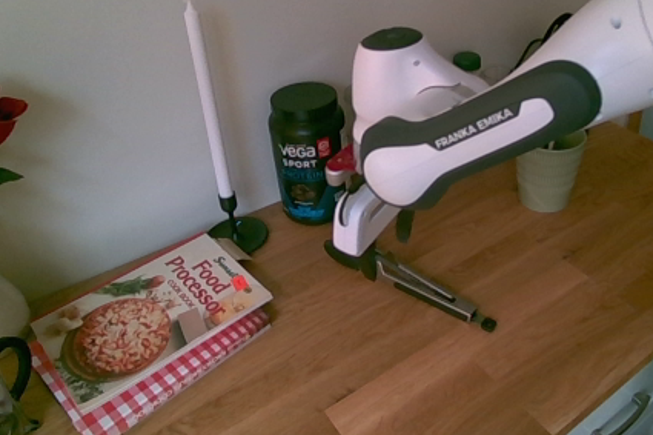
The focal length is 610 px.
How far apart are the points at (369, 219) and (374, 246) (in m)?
0.07
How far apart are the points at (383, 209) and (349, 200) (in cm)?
6.8
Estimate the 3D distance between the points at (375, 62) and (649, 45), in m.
0.29
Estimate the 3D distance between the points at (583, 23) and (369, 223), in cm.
36.8
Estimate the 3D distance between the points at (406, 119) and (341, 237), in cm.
21.1
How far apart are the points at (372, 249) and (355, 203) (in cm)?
10.2
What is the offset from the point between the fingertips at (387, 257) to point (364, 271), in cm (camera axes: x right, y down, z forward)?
-3.0, 1.1, -4.0
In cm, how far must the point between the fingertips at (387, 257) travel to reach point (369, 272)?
5.2
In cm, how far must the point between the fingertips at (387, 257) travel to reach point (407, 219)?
6.2
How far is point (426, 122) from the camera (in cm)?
56.6
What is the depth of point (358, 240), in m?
0.73
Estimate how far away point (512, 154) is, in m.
0.53
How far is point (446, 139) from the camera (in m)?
0.55
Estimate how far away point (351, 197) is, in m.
0.71
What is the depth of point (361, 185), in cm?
71.9
